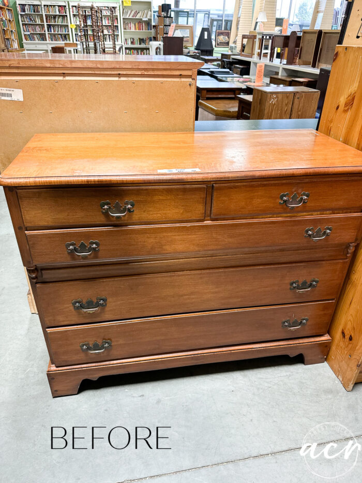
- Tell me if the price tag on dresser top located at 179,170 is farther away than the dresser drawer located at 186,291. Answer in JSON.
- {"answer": false}
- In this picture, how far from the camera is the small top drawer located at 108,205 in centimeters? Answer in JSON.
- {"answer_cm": 125}
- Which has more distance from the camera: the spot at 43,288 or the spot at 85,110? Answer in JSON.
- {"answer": "spot at 85,110"}
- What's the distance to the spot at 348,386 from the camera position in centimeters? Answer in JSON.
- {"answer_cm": 161}
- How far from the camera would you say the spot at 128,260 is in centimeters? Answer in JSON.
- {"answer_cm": 136}
